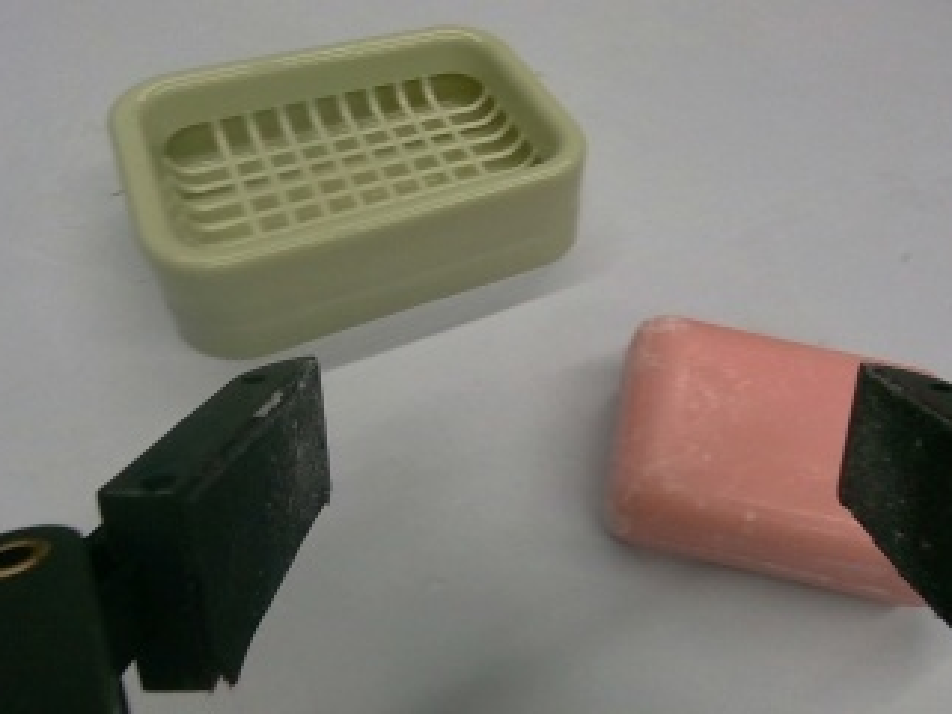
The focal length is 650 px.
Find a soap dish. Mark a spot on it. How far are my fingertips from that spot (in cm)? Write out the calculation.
Where the fingertips would meet: pixel (575, 400), depth ≈ 11.4 cm
Soap dish: pixel (343, 179), depth ≈ 19.1 cm
Forward = object depth - fingertip depth = 19.1 - 11.4 = 7.7 cm
Right of the fingertips ≈ -6.2 cm
Down from the fingertips ≈ -6.0 cm
Total distance = sqrt(forward^2 + right^2 + down^2) = sqrt(7.7^2 + (-6.2)^2 + (-6.0)^2) = 11.6 cm
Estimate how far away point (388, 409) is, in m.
0.17
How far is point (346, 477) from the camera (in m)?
0.15
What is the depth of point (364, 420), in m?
0.16
